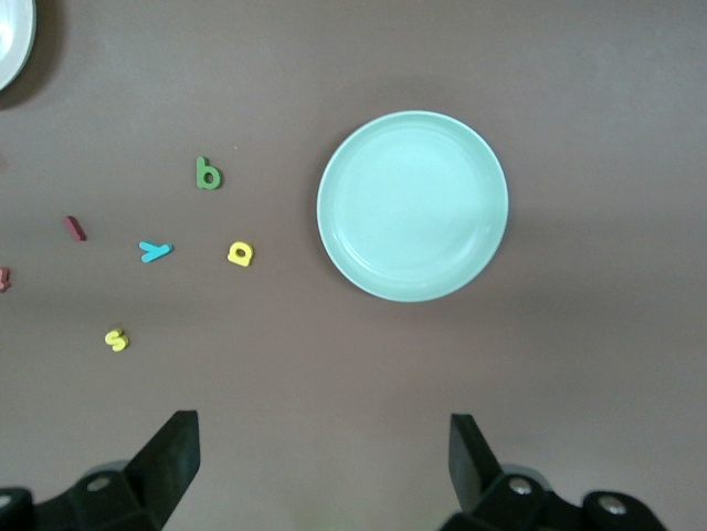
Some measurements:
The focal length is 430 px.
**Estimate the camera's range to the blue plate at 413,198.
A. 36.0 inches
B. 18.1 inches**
B.

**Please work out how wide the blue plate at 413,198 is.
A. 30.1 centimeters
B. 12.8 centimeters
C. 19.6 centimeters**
C.

